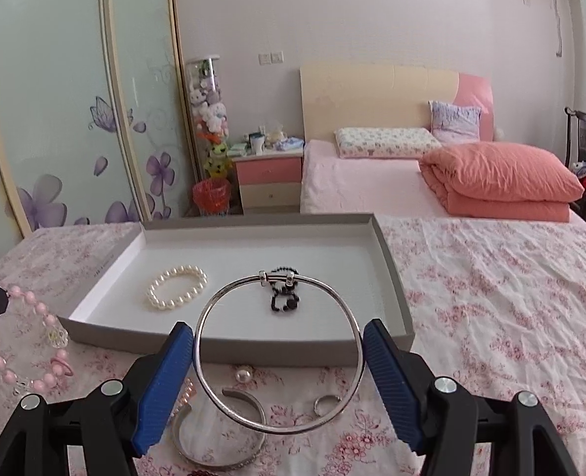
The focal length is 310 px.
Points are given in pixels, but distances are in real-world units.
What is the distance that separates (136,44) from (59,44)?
65.2 centimetres

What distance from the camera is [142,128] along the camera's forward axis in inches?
61.32

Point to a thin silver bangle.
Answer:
(280, 428)

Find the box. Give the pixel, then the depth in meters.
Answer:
[241, 352], 0.218 meters

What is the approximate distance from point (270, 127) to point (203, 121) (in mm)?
504

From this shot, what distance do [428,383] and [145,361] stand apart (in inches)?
3.45

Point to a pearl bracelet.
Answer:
(176, 291)

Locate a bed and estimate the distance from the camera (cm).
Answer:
(359, 184), 140.8 cm

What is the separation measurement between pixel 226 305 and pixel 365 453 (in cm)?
19.3

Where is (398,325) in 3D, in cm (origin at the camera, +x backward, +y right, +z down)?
(-23.7, 8.9, 7.3)

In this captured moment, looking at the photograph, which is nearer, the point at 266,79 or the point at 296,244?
the point at 296,244

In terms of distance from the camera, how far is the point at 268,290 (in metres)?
0.31

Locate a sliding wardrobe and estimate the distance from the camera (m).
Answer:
(48, 100), 0.838 m

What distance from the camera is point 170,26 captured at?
173.3 cm

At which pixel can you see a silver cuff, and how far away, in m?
(226,460), 0.157 m

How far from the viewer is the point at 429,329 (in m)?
0.25

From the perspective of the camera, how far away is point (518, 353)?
0.667 feet

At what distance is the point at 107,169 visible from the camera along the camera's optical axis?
4.265ft

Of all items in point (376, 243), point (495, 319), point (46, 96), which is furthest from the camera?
point (46, 96)

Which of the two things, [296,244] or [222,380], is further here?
[296,244]

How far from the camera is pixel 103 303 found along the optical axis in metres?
0.30

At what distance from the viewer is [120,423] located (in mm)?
59

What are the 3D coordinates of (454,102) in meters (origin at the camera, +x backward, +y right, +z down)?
(-1.890, 1.210, -1.015)
